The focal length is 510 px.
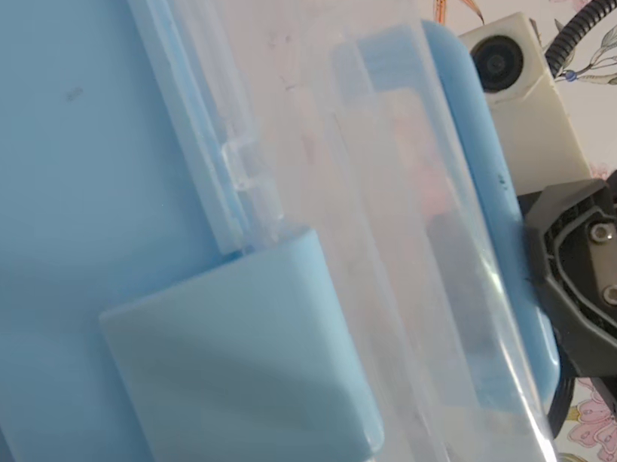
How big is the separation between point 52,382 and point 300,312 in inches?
2.11

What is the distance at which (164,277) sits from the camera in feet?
0.326

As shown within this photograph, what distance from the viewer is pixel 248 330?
9.7cm

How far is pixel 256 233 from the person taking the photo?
10.0cm

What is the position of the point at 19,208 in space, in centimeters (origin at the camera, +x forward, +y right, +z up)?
(9.7, -5.8, 0.4)

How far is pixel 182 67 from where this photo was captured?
0.094 m

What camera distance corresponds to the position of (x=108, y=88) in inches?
3.73

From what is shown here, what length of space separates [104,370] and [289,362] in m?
0.038

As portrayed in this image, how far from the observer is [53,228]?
0.098 meters

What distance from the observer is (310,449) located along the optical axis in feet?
0.331

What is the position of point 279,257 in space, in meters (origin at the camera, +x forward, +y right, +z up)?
(0.096, -0.006, -0.005)

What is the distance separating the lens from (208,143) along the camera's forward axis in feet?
0.317

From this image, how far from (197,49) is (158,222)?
0.106 feet

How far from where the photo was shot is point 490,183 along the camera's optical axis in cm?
15.2

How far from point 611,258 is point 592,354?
0.115 feet

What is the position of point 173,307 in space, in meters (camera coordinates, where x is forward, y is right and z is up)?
(0.096, -0.026, -0.014)
